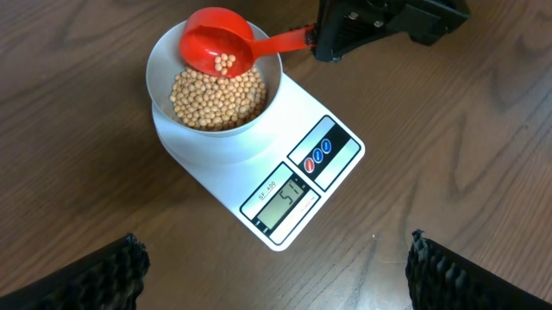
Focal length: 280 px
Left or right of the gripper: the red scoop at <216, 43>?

left

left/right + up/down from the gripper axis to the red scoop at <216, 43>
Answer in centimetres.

left 5.4 / up 5.3

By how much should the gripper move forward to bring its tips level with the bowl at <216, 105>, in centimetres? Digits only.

19.6

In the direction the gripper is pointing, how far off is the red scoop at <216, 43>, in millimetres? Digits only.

190

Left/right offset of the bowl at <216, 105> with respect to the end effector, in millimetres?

left 60

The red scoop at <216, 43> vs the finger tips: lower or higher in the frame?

higher

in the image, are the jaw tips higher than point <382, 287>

yes

